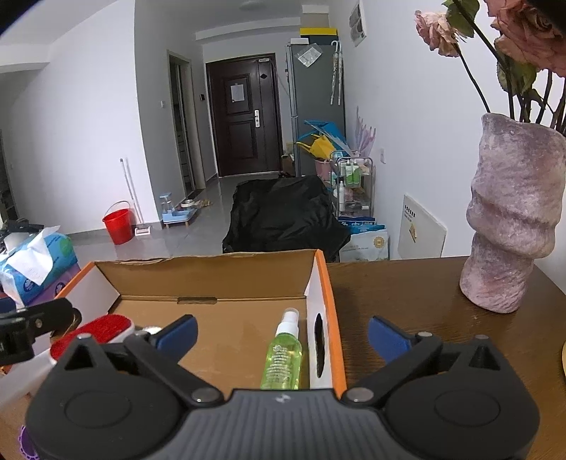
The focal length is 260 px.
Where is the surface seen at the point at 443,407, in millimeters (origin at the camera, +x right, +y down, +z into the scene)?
(37, 35, 45)

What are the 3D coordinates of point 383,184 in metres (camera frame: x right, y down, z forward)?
(0.626, -0.451, 1.545)

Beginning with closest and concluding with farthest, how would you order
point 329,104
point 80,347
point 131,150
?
point 80,347
point 131,150
point 329,104

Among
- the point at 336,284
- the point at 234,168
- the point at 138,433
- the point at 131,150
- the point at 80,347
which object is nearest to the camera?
the point at 138,433

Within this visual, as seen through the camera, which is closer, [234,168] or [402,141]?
[402,141]

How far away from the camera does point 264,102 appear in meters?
3.891

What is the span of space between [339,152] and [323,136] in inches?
15.85

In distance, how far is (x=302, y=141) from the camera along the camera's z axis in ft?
8.157

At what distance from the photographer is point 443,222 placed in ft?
2.831

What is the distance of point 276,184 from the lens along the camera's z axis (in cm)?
136.4

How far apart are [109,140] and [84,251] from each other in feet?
4.145

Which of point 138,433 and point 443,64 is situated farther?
point 443,64

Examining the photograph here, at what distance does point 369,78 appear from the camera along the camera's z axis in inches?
57.65

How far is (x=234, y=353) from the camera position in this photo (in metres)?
0.265

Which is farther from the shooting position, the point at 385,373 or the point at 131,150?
the point at 131,150

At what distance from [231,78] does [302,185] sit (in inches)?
143.01

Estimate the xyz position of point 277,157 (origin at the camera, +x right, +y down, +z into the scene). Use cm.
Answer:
(-11.9, -169.2, 436.9)

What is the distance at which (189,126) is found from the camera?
338.6 centimetres

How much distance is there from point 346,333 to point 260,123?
447.5 cm

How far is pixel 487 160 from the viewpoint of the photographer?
0.731 feet

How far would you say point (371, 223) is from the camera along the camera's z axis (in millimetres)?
1752

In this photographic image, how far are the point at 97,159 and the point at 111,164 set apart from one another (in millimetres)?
200

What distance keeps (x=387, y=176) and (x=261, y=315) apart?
1.426m
